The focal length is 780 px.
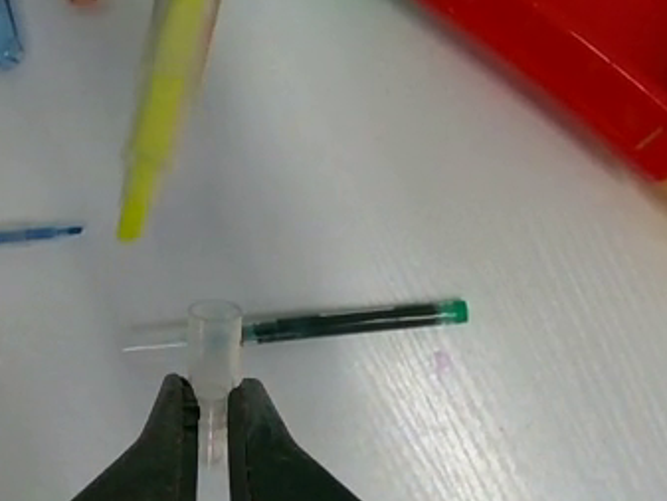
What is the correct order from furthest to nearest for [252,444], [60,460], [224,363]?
[60,460] > [224,363] > [252,444]

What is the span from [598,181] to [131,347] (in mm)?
202

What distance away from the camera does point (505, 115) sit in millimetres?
329

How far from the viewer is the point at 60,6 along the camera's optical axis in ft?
1.079

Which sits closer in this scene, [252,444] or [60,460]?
[252,444]

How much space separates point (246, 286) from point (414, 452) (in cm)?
9.6

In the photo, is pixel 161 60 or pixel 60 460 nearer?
pixel 161 60

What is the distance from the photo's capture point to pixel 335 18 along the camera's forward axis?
330 mm

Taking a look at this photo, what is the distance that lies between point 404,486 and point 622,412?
0.296ft

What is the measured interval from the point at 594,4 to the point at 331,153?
4.68 inches

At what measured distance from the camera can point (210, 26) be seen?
0.378ft

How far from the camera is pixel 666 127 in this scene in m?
0.286

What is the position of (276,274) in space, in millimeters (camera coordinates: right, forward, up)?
(-24, 324, -10)

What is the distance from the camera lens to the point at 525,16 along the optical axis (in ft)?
0.941

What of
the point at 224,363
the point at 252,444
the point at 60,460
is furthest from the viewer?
the point at 60,460

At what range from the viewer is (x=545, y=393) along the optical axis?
322mm

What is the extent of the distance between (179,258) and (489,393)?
0.453 feet

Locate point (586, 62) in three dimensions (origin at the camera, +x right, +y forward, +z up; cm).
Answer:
(8.7, 28.7, 6.5)

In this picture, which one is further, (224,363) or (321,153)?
(321,153)

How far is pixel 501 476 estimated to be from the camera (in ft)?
1.050

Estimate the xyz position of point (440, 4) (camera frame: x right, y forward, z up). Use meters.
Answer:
(0.038, 0.296, 0.090)

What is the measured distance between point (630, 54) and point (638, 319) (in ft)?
0.343

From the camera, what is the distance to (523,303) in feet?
1.064
